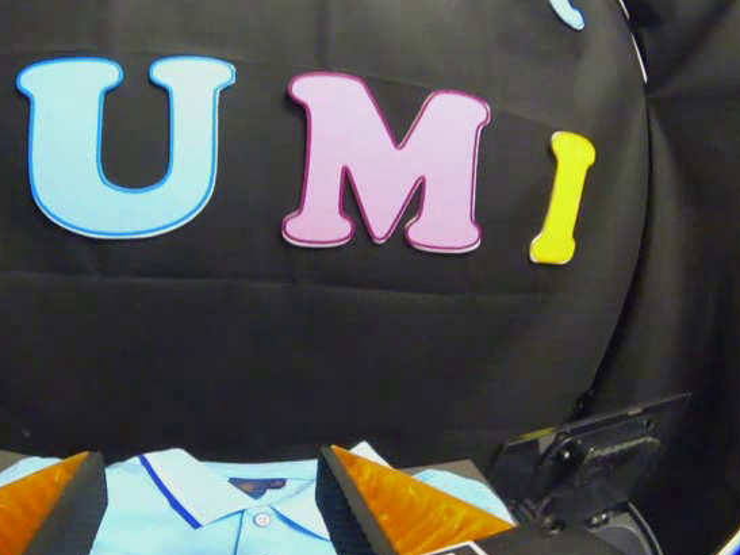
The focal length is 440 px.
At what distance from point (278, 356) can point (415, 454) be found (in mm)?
417

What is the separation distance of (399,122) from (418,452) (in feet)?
2.408

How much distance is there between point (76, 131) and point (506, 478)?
4.180 ft

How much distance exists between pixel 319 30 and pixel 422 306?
56.2 cm

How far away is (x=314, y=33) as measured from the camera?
58.7cm

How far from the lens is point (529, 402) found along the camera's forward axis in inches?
37.44

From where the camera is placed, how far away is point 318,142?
64.0cm

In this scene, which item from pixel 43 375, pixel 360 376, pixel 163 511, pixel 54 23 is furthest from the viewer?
pixel 360 376

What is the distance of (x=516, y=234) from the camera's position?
825 mm

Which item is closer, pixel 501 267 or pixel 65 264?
pixel 65 264

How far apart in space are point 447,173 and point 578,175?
0.362 metres

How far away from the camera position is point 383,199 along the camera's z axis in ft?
2.322

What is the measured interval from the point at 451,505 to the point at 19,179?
0.677 meters

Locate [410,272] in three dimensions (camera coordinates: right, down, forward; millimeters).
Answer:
(72, -9, 763)

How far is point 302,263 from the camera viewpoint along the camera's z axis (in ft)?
2.249

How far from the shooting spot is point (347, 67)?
0.621 m

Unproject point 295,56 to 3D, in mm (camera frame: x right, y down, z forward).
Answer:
(-87, -389, 586)

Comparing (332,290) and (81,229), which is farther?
(332,290)

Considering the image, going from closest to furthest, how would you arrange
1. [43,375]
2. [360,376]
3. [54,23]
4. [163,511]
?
[163,511], [54,23], [43,375], [360,376]

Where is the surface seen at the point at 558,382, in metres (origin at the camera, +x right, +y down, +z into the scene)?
(0.488, 0.284, 0.972)

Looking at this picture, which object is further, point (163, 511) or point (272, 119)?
point (272, 119)

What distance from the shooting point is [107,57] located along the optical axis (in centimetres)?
47.1

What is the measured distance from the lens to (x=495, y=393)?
0.900 metres
